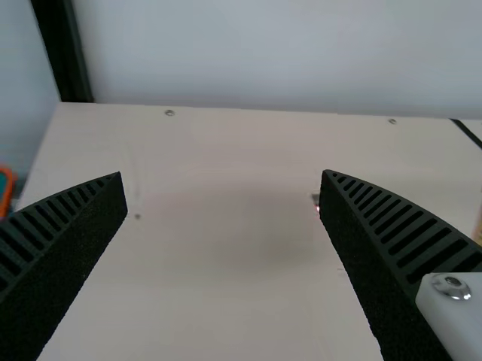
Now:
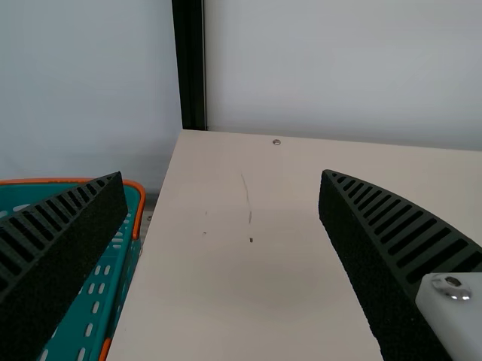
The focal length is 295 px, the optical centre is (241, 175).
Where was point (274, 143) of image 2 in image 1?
[167, 114]
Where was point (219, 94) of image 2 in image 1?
[101, 61]
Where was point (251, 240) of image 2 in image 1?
[137, 216]
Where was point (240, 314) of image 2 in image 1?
[124, 296]
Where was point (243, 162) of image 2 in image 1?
[132, 135]
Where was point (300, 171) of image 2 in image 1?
[193, 141]
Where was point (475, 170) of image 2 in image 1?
[356, 131]
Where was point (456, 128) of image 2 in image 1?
[342, 94]
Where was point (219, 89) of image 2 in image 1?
[100, 56]
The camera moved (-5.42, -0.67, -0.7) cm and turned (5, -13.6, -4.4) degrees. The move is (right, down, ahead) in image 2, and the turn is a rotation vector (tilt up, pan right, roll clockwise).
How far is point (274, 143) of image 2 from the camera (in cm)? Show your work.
Same point in image 1: (167, 114)
Lens distortion: small
Without the rotation = (167, 114) rotated by (-5, 13.6, 4.4) degrees = (243, 139)
Parallax in x = 243 - 274 = -31 px
Pixels from centre = 243 - 241 = 2 px
Depth = (focal length * move right - pixels from centre * move ahead) / parallax = (295 * (-5.42) - 2 * (-0.7)) / (-31) = (-1598.9 - (-1.4)) / (-31) = -1597.5 / (-31) = 51.5 cm
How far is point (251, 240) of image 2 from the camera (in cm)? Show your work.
Same point in image 1: (137, 216)
Lens distortion: small
Without the rotation = (137, 216) rotated by (-5, 13.6, 4.4) degrees = (206, 235)
Parallax in x = 206 - 251 = -45 px
Pixels from centre = 206 - 241 = -35 px
Depth = (focal length * move right - pixels from centre * move ahead) / parallax = (295 * (-5.42) - (-35) * (-0.7)) / (-45) = (-1598.9 - 24.5) / (-45) = -1623.4 / (-45) = 36.1 cm
